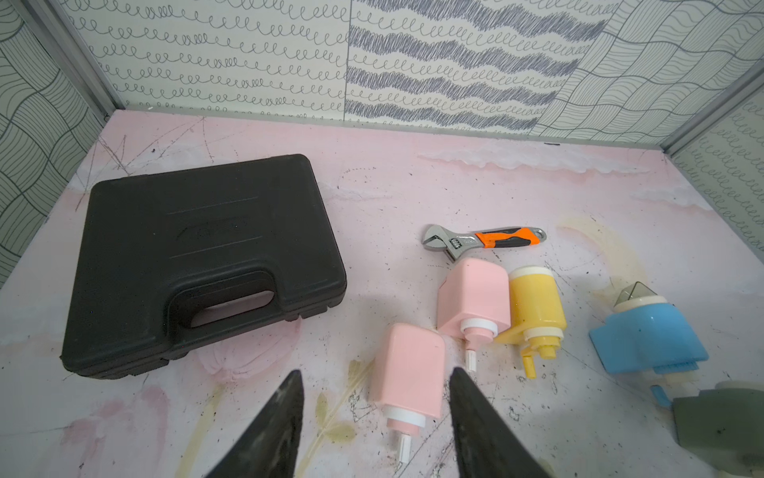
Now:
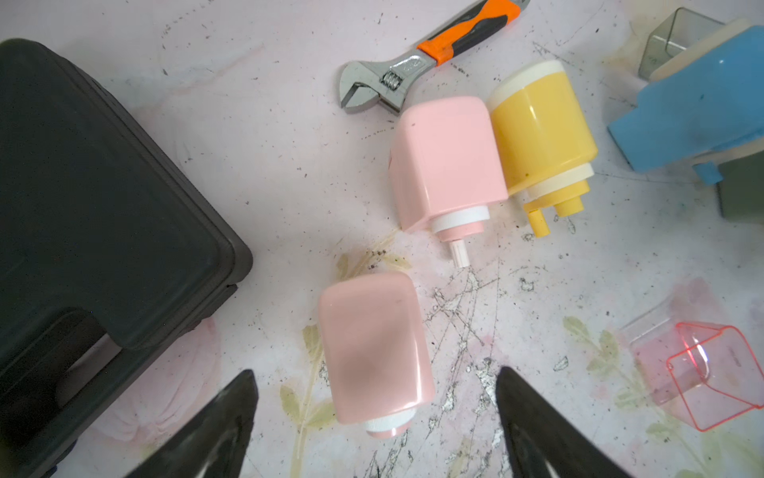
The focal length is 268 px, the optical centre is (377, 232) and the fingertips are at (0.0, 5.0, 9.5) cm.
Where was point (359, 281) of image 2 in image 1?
[416, 326]
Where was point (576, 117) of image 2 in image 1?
[555, 301]
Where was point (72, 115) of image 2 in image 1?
[311, 191]
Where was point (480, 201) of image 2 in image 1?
[493, 318]
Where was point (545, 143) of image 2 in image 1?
[536, 306]
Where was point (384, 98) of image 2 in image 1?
[449, 250]
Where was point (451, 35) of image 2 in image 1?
[495, 236]
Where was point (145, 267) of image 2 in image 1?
[311, 267]
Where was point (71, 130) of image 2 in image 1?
[308, 196]
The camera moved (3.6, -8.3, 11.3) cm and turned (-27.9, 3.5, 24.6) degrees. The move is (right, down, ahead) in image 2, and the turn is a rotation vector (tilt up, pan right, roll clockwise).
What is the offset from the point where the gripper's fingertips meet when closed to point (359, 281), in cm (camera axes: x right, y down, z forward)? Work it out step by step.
In image 1: (416, 326)
Lens distortion: small
Corrected for the turn = (416, 326) rotated by (27.9, -3.5, -24.6) degrees = (405, 175)
Parallax in y = 175 - 281 = -106 px
Pixels from centre = 175 - 232 = -57 px
Depth = (focal length * move down - pixels from centre * move ahead) / parallax = (268 * (-8.3) - (-57) * 11.3) / (-106) = (-2224.4 - (-644.1)) / (-106) = -1580.3 / (-106) = 14.9 cm
Right of the camera = (x - centre x) * depth / focal length = (359 - 377) * 14.9 / 268 = -1.0 cm
Down from the camera = (y - centre y) * depth / focal length = (281 - 232) * 14.9 / 268 = 2.7 cm
Offset = (right, down, depth) - fingertips = (-1.0, 2.7, 14.9) - (0.0, 5.0, 9.5) = (-1.0, -2.3, 5.4) cm
Between the fingers? no
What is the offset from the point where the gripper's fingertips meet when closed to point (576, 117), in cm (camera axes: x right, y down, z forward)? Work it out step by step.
In image 1: (555, 301)
Lens distortion: small
Corrected for the turn = (555, 301) rotated by (27.9, -3.5, -24.6) degrees = (527, 92)
Parallax in x = 527 - 576 = -49 px
Pixels from centre = 527 - 377 = 150 px
Depth = (focal length * move right - pixels from centre * move ahead) / parallax = (268 * 3.6 - 150 * 11.3) / (-49) = (964.8 - 1695) / (-49) = -730.2 / (-49) = 14.9 cm
Right of the camera ~ 11.1 cm
Down from the camera ~ -6.0 cm
Offset = (right, down, depth) - fingertips = (11.1, -6.0, 14.9) - (0.0, 5.0, 9.5) = (11.1, -11.0, 5.4) cm
Between the fingers? no
